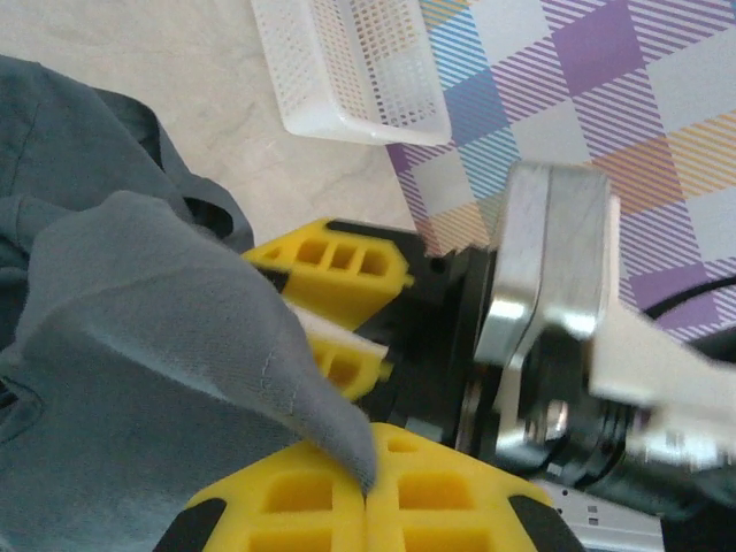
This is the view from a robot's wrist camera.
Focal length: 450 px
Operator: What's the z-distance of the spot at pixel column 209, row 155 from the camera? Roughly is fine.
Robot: Close to 43 centimeters.
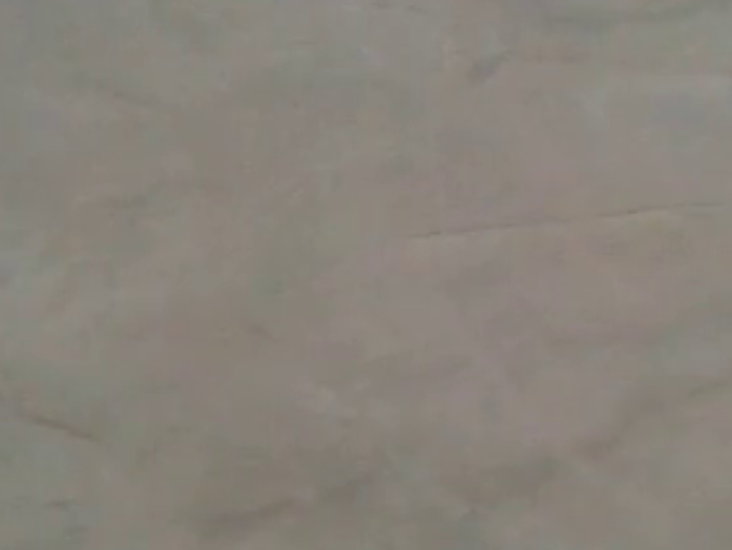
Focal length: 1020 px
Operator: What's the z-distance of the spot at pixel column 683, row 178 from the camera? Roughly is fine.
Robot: Close to 23 centimeters.
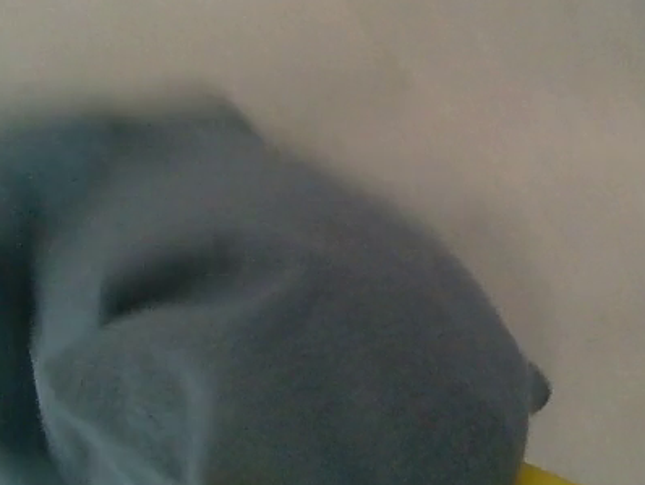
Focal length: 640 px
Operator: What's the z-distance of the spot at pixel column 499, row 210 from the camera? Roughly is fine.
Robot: Close to 22 centimeters.
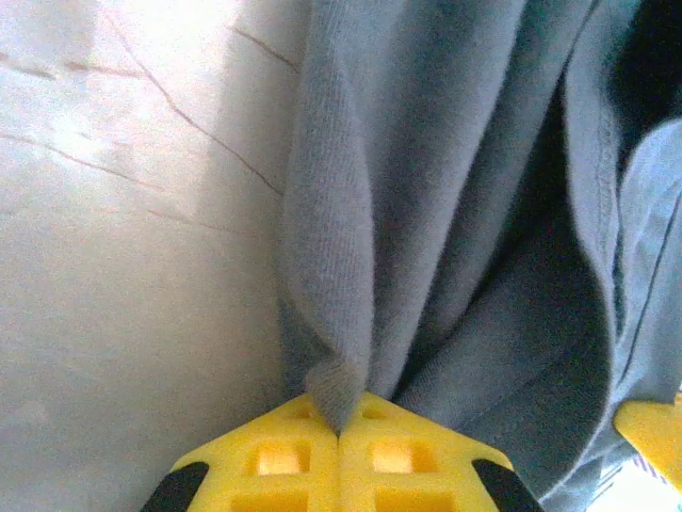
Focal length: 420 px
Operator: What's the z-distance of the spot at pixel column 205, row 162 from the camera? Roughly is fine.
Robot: Close to 7 centimeters.
